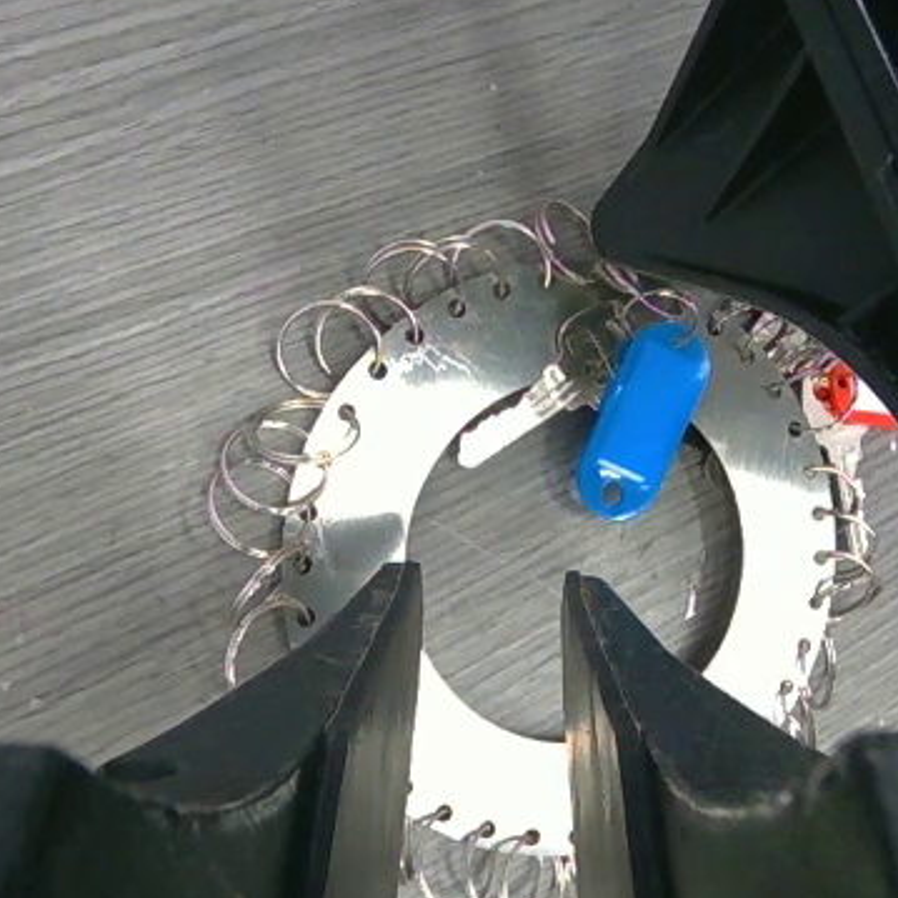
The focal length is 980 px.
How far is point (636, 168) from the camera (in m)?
0.204
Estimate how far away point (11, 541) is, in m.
0.193
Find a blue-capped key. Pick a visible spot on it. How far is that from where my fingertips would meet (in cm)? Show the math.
Where the fingertips would meet: pixel (486, 587), depth ~ 14.9 cm
Blue-capped key: pixel (664, 368), depth ~ 22.7 cm
Forward = object depth - fingertip depth = 22.7 - 14.9 = 7.8 cm
Right of the fingertips ~ 4.0 cm
Down from the fingertips ~ -4.2 cm
Distance = sqrt(forward**2 + right**2 + down**2) = sqrt(7.8**2 + 4.0**2 + (-4.2)**2) = 9.7 cm
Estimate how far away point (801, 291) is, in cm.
16.7
